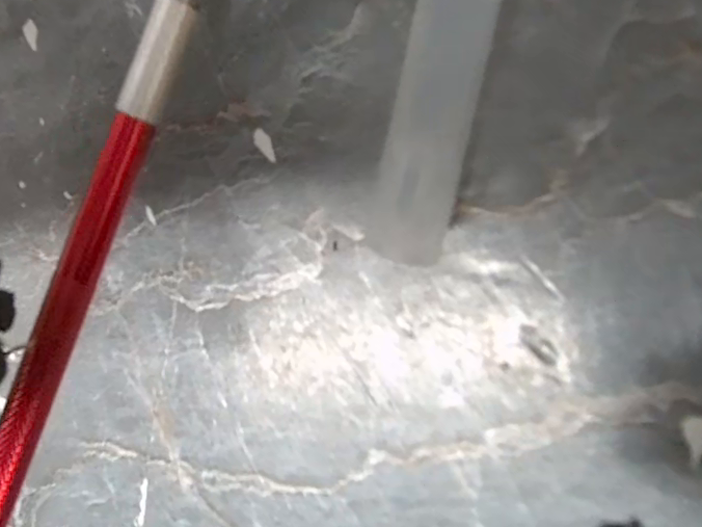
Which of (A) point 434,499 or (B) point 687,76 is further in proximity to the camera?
(A) point 434,499

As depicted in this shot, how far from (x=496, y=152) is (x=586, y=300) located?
0.084 feet

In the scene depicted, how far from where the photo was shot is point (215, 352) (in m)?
0.149

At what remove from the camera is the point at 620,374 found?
0.389 feet

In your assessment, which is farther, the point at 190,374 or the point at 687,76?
the point at 190,374

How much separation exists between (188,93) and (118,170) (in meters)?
0.019

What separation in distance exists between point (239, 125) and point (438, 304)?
0.153 ft

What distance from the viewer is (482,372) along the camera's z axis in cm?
12.7

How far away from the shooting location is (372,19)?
0.365ft

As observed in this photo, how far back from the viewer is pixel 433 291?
125mm

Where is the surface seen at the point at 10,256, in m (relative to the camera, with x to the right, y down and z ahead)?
(-0.084, -0.002, 0.164)

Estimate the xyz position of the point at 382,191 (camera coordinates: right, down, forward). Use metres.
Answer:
(0.005, -0.012, 0.122)

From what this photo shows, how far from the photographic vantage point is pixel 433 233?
0.397ft

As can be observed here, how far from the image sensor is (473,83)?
0.109 m

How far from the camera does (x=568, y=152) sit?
0.356 feet

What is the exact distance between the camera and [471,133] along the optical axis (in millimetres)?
112

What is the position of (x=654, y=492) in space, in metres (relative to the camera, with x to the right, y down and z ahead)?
(0.046, 0.032, 0.124)

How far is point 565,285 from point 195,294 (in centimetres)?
7.2

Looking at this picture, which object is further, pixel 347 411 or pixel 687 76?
pixel 347 411

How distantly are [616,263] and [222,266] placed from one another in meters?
0.071
